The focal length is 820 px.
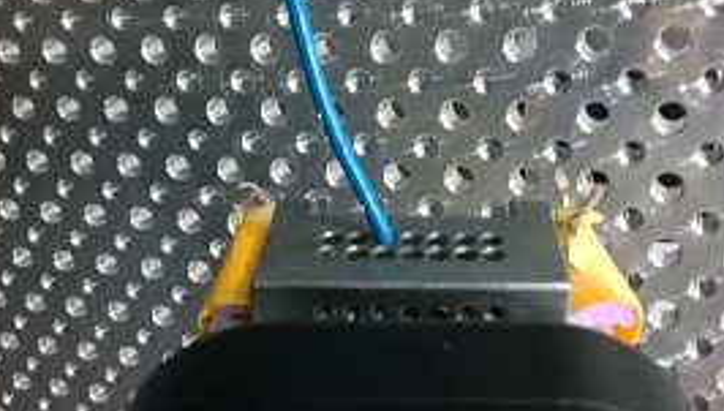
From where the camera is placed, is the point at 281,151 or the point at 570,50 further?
the point at 281,151

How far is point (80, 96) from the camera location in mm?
292

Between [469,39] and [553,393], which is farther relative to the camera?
[469,39]

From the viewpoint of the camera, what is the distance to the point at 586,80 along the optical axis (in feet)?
0.72

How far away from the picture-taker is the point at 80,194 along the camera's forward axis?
30.9 centimetres

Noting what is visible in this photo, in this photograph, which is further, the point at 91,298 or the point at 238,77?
the point at 91,298

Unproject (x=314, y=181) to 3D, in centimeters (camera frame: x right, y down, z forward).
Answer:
(-1.5, -0.8, 26.8)

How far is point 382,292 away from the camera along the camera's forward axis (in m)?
0.11

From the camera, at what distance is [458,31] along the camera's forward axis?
9.08 inches

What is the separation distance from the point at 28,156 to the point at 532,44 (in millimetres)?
193

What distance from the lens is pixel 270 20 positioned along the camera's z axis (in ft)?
0.83

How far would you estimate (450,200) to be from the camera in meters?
0.25

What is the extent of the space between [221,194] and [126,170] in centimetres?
3.9

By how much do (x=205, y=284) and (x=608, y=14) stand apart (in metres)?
0.17

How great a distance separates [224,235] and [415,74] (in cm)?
9.4

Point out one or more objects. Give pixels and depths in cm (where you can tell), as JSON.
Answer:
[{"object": "dark grey connector", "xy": [415, 268], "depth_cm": 11.1}, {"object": "blue cable", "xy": [303, 44]}]

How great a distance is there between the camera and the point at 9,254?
33.5cm

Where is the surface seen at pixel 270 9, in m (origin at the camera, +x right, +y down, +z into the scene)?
(-0.028, -0.060, 0.251)
